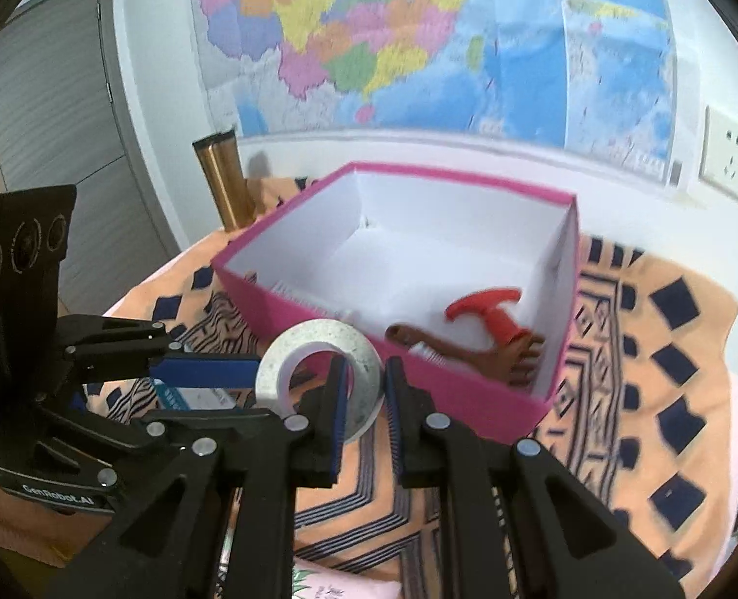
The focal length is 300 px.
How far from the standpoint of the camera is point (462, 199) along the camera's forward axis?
326 mm

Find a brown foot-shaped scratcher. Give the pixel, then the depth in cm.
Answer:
(474, 356), 23.3 cm

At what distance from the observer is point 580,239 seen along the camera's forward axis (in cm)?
27.7

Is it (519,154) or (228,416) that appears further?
(519,154)

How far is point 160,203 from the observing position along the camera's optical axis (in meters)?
1.144

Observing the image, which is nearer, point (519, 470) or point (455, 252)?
point (519, 470)

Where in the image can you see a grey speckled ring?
(323,339)

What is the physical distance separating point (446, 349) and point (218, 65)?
731 mm

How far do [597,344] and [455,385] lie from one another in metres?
0.211

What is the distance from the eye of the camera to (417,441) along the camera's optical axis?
0.243ft

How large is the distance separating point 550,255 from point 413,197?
0.184 metres

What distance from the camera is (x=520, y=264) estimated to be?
0.330 metres

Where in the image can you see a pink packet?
[343, 592]

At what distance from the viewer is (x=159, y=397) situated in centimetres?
24.2

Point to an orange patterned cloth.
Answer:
(634, 388)

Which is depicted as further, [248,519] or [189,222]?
[189,222]

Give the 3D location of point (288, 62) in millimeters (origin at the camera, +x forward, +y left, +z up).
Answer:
(373, 134, 397)

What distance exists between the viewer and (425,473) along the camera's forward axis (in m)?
0.066

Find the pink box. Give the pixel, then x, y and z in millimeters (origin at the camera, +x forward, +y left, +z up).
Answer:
[454, 393], at (152, -46, -51)

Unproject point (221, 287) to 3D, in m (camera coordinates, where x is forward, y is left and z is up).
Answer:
(0.377, 0.202, 0.016)

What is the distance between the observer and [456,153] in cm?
33.6

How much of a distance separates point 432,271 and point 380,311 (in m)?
0.083

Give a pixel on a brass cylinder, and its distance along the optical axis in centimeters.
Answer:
(223, 183), 47.2 centimeters
